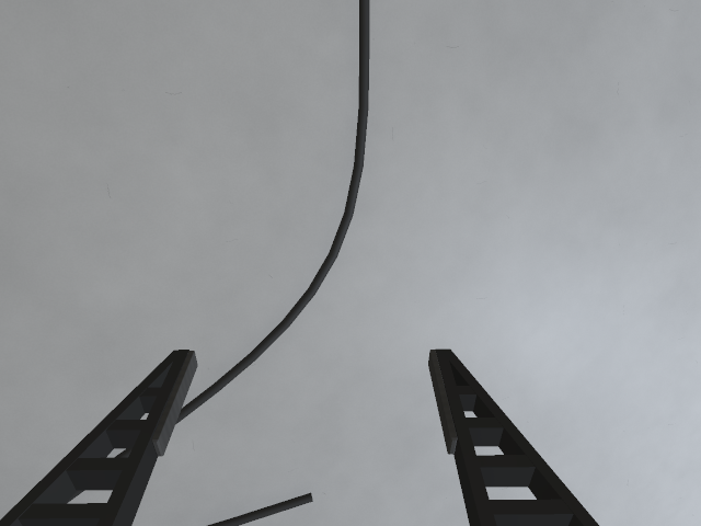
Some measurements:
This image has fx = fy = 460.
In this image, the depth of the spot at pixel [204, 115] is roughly 234 mm.
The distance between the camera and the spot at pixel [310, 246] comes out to 263 mm.
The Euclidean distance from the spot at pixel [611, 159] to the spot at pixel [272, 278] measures 233 mm.
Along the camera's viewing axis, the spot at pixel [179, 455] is 271 mm out.
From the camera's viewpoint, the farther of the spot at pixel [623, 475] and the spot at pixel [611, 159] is the spot at pixel [623, 475].
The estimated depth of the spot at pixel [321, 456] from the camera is 296 mm.
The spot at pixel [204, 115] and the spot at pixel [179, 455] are 195 mm apart.
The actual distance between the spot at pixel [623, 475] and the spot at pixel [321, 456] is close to 256 mm.
